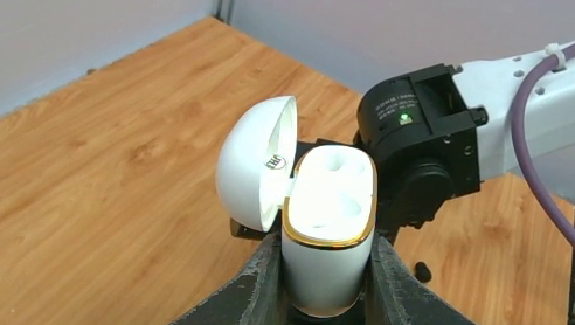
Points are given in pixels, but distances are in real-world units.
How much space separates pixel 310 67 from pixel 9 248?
1.814ft

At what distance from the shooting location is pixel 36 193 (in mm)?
551

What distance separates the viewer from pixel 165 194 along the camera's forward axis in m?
0.592

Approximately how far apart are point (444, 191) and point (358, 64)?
636mm

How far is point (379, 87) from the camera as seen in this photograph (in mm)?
333

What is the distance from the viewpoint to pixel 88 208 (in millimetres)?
551

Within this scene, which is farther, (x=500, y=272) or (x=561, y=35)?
(x=561, y=35)

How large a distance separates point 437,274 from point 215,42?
52.5cm

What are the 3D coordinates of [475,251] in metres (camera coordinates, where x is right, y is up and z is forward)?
(0.247, -0.117, 0.641)

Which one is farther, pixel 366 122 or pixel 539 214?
pixel 539 214

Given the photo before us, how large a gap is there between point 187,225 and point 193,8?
0.466m

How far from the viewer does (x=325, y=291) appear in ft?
0.389

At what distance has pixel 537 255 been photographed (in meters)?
0.665

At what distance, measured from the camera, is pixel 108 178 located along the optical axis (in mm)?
590

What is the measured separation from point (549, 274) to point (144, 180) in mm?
535

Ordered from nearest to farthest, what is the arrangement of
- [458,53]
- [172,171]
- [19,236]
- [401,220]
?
[401,220] → [19,236] → [172,171] → [458,53]

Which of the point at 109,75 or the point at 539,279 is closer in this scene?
the point at 539,279

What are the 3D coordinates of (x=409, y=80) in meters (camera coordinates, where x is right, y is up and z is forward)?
(0.080, 0.053, 0.325)

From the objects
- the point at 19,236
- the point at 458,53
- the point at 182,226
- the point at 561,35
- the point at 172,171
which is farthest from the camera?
the point at 458,53

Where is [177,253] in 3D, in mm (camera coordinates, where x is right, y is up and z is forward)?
(-114, -95, 536)

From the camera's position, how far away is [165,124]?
68.2 cm

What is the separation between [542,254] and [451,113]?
0.476 m

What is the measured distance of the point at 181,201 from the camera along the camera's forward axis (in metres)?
0.590
